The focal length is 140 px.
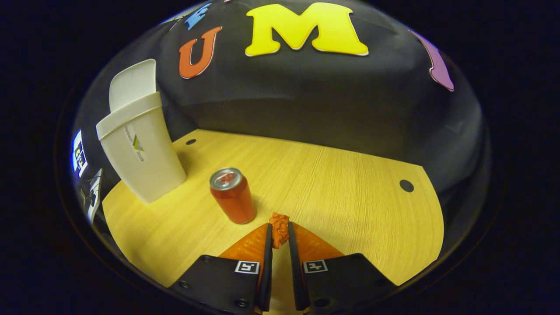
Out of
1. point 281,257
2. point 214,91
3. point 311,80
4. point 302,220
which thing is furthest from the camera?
point 214,91

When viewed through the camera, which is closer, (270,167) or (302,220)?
(302,220)

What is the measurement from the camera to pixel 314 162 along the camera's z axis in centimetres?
39.3

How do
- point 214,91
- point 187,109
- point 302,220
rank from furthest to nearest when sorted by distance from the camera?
point 187,109
point 214,91
point 302,220

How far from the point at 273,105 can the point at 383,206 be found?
1.438 feet

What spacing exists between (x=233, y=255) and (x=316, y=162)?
35.8cm

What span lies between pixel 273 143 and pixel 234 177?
31.1cm

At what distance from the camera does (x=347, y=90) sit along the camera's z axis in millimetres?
290

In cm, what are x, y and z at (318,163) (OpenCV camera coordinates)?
(10.8, 0.7, 38.9)

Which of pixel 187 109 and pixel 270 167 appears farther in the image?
pixel 187 109

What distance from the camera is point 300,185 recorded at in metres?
0.321

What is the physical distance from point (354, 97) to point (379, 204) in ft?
1.010

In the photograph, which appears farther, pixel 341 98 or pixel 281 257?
pixel 341 98

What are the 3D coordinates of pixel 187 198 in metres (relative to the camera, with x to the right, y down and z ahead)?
(-0.230, 0.102, 0.279)

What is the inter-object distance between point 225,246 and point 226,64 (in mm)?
572

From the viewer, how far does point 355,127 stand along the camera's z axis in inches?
14.20

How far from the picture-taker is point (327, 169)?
0.367 m

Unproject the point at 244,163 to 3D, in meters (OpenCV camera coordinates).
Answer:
(-0.105, 0.007, 0.399)

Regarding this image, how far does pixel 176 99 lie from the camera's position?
0.446 meters

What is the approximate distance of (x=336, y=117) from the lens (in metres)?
0.365

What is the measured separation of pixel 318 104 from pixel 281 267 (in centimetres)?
43.0

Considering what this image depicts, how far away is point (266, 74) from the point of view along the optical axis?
1.093ft

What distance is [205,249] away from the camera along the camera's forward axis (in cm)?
17.9
